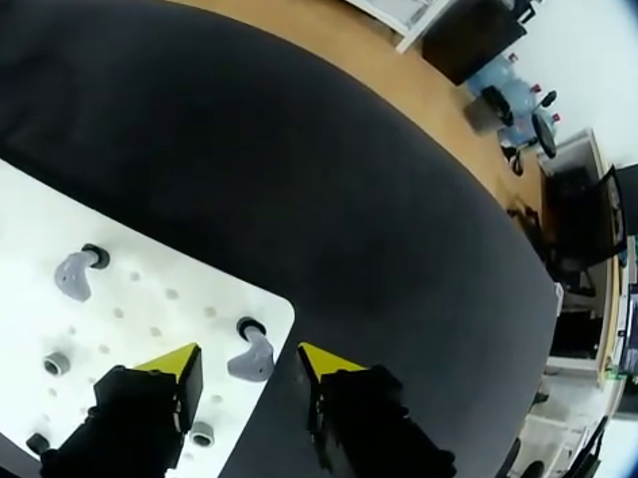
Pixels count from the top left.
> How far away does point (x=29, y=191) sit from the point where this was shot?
About 3.6 in from the camera.
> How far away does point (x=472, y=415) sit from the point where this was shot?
About 7.7 in from the camera.
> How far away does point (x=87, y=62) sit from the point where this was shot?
About 4.6 in from the camera.
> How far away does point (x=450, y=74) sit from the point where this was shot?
About 59.8 in from the camera.
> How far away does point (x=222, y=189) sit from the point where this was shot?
About 5.5 in from the camera.
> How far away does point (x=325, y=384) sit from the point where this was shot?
About 3.3 in from the camera.
